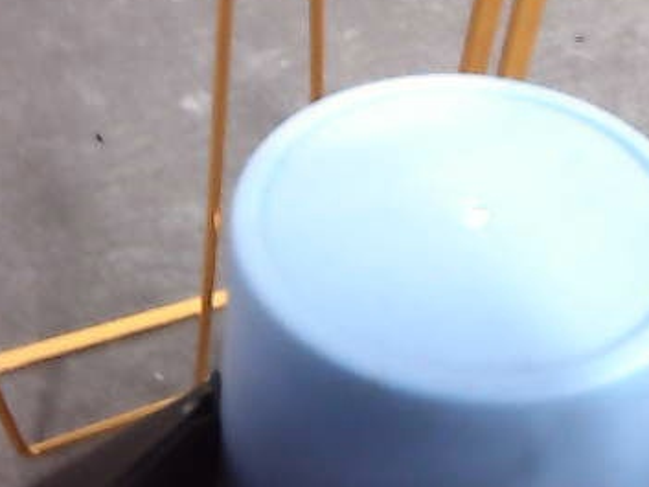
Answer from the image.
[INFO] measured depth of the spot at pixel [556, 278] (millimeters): 89
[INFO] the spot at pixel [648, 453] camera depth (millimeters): 92
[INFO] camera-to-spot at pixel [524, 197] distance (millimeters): 97
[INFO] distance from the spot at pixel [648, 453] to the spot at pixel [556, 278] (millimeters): 24
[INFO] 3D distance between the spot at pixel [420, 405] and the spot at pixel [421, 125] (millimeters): 39
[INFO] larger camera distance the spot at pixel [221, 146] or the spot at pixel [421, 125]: spot at pixel [221, 146]
